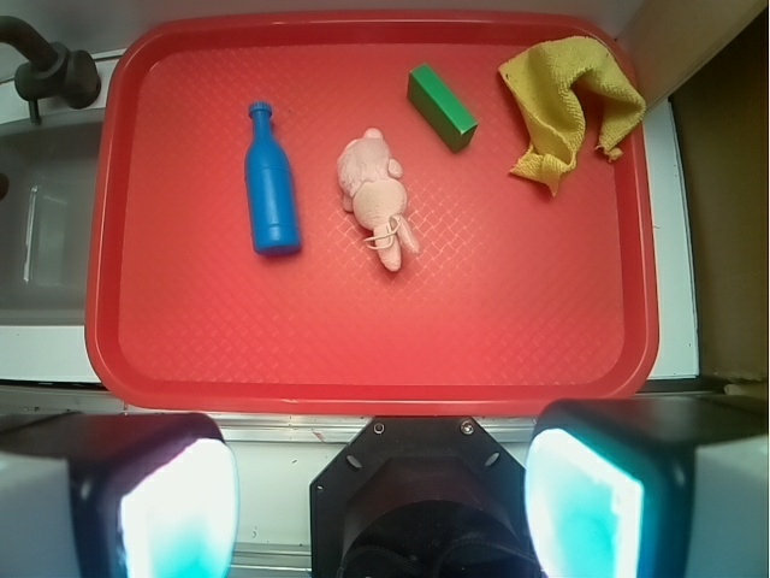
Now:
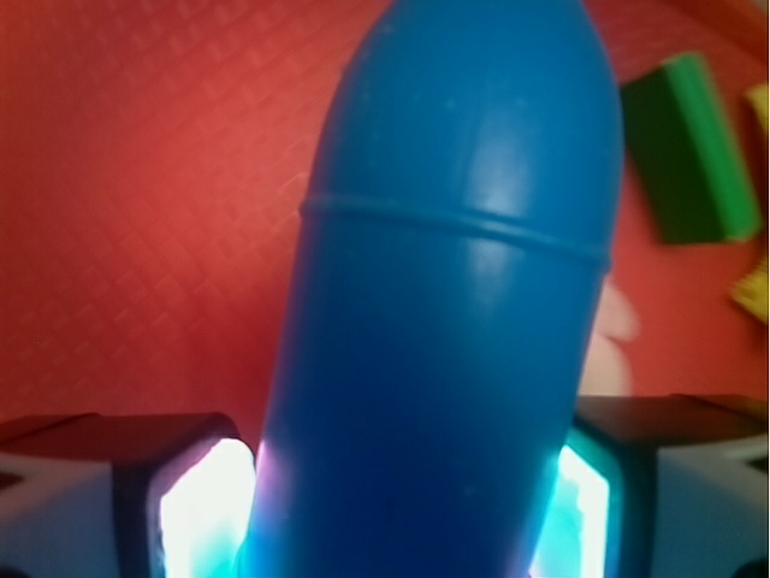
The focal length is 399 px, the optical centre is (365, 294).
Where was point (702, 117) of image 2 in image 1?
[431, 87]
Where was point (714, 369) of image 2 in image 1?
[513, 213]
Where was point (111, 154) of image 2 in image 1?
[204, 159]
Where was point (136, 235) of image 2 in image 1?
[215, 187]
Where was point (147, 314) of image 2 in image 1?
[221, 217]
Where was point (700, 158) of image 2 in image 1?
[436, 104]
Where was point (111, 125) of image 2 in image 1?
[204, 148]
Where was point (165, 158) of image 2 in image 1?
[224, 157]
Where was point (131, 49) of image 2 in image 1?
[209, 120]
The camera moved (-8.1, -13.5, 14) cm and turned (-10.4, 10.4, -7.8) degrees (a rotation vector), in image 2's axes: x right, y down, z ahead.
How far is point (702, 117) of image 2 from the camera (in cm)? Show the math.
Same point in image 1: (431, 87)
Lens distortion: too large to triangulate
Depth ≈ 11.0 cm
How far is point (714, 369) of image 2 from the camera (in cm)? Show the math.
Same point in image 1: (513, 213)
Lens distortion: too large to triangulate
Depth ≈ 15.8 cm
